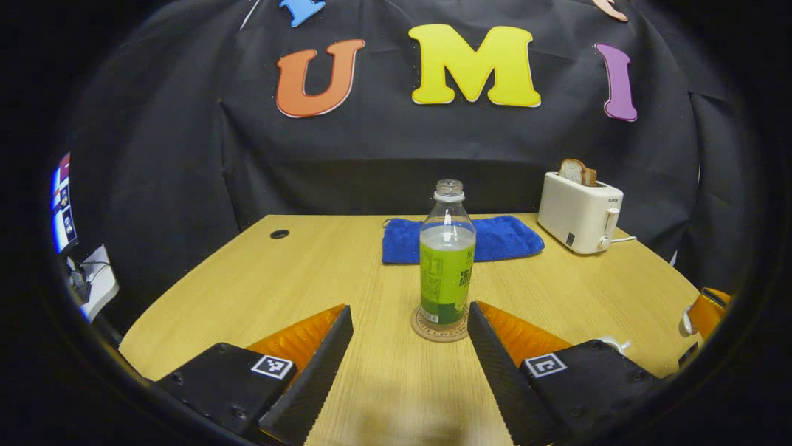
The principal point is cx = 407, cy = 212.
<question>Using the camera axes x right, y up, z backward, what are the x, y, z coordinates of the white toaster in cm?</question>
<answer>34.4, -0.7, -39.6</answer>
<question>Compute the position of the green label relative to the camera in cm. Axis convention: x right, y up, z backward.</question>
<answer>3.4, -5.4, -21.2</answer>
